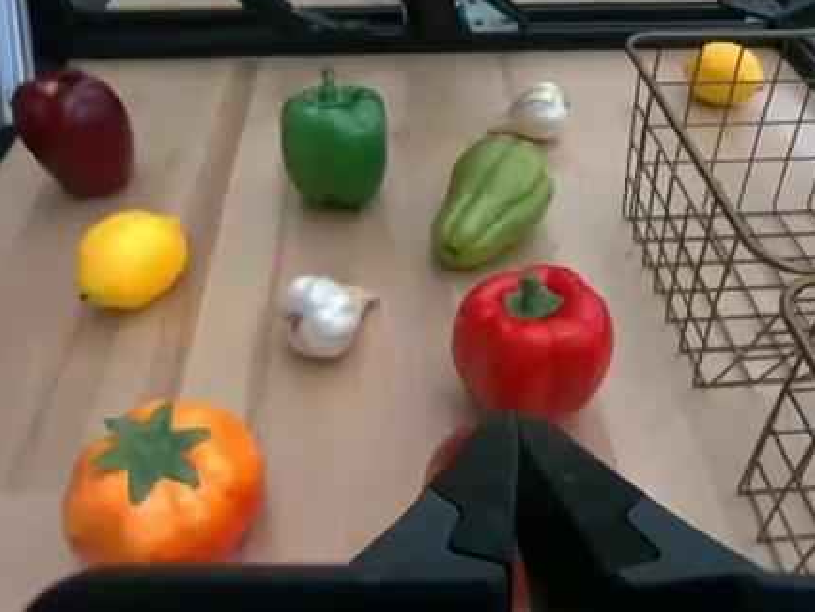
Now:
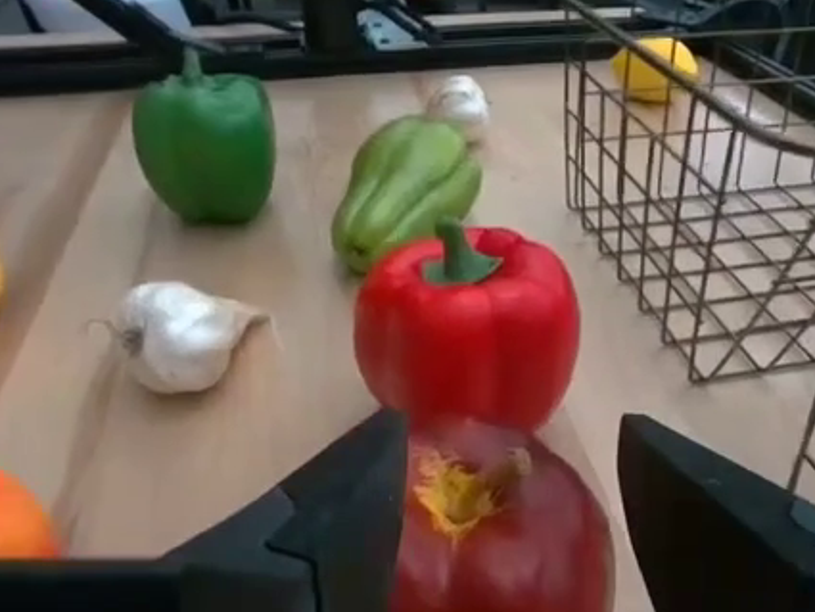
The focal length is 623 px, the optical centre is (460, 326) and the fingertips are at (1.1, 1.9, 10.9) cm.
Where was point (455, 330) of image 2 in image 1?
[525, 354]
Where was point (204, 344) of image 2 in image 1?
[342, 327]
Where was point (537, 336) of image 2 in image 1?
[581, 360]
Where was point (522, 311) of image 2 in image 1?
[572, 345]
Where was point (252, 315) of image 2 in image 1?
[369, 299]
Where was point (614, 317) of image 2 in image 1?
[645, 324]
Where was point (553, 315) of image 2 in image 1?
[593, 347]
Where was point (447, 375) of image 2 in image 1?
[517, 381]
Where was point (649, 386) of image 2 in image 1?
[661, 385]
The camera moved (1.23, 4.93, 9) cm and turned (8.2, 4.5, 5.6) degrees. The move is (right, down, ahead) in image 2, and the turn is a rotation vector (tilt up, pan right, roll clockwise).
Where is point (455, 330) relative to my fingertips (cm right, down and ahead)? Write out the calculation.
Match in image 1: (525, 354)
Lens distortion: small
With the camera's turn undone = (525, 354) rotated by (-8.2, -4.5, -5.6) degrees = (483, 440)
Disparity in y = 440 - 330 = 110 px
Pixels from centre = 440 - 326 = 114 px
Depth = (focal length × move down - pixels from centre × move ahead) / disparity = (623 × 4.93 - 114 × 9) / 110 = (3071.39 - 1026) / 110 = 2045.39 / 110 = 18.6 cm
Right of the camera = (x - centre x) × depth / focal length = (455 - 460) × 18.6 / 623 = -0.1 cm
Down from the camera = (y - centre y) × depth / focal length = (330 - 326) × 18.6 / 623 = 0.1 cm
Offset = (right, down, depth) - fingertips = (-0.1, 0.1, 18.6) - (1.1, 1.9, 10.9) = (-1.2, -1.8, 7.7) cm
Would closing now pinch that exact spot? no
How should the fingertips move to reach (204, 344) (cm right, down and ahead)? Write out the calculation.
Match in image 1: (342, 327)
Lens distortion: small
With the camera's turn undone = (342, 327) rotated by (-8.2, -4.5, -5.6) degrees = (294, 432)
Disparity in x = 294 - 204 = 90 px
Pixels from centre = 294 - 460 = -166 px
Depth = (focal length × move right - pixels from centre × move ahead) / disparity = (623 × 1.23 - (-166) × 9) / 90 = (766.29 - (-1494)) / 90 = 2260.29 / 90 = 25.1 cm
Right of the camera = (x - centre x) × depth / focal length = (204 - 460) × 25.1 / 623 = -10.3 cm
Down from the camera = (y - centre y) × depth / focal length = (344 - 326) × 25.1 / 623 = 0.7 cm
Offset = (right, down, depth) - fingertips = (-10.3, 0.7, 25.1) - (1.1, 1.9, 10.9) = (-11.4, -1.2, 14.2) cm
Would closing now pinch that exact spot? no
